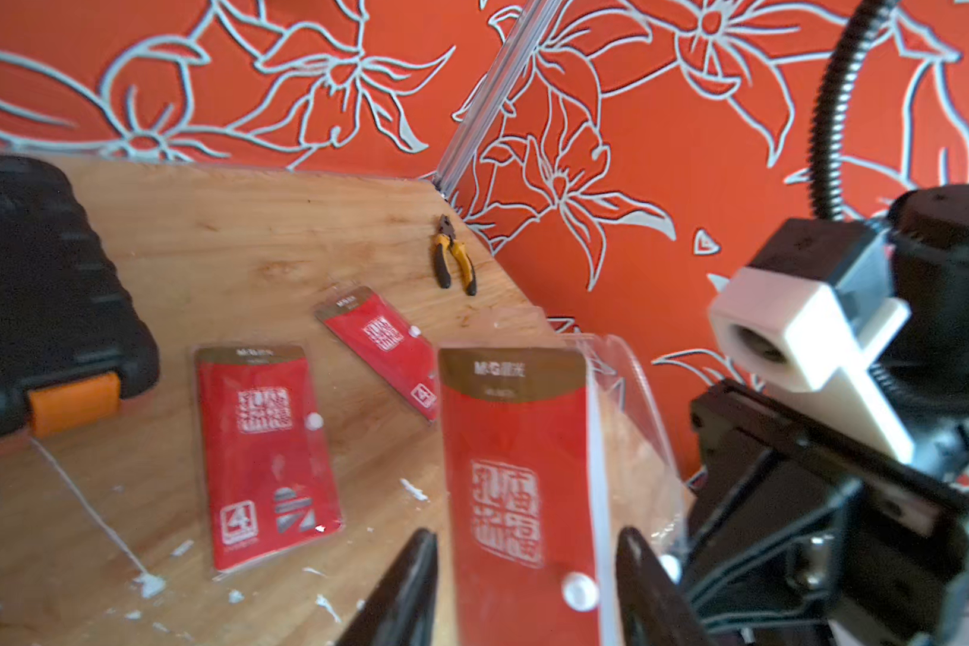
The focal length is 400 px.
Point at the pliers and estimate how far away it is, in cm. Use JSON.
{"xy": [444, 239], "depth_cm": 62.1}
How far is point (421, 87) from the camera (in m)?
0.620
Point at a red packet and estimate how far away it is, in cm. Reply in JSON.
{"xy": [274, 504], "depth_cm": 28.2}
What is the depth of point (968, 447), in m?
0.179
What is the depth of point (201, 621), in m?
0.233
